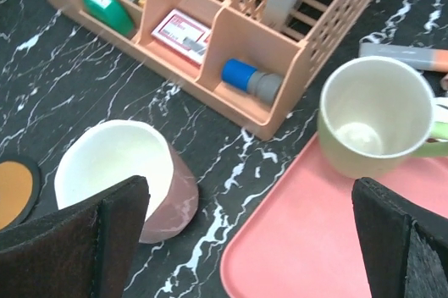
### If this photo were rotated 180 degrees, which side would the orange marked coaster located at (1, 190) be on, left or right?
right

### Suppose you stand behind the camera facing the same way. Which shoulder, right or left, is the orange marked coaster located at (1, 190) closer to?
left

